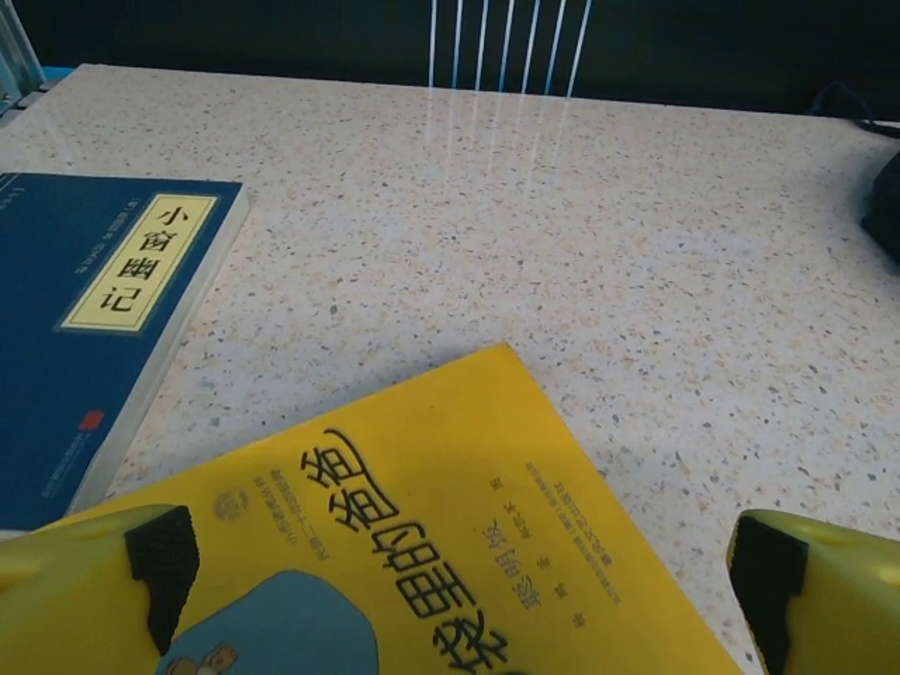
If this photo were rotated 90 degrees counterclockwise, would the yellow book at (x=423, y=521) be below or above the navy book at (x=86, y=324)? Answer: Above.
If the image were rotated 90 degrees counterclockwise, would the yellow book at (x=423, y=521) be above or below the navy book at (x=86, y=324)? Answer: Above.
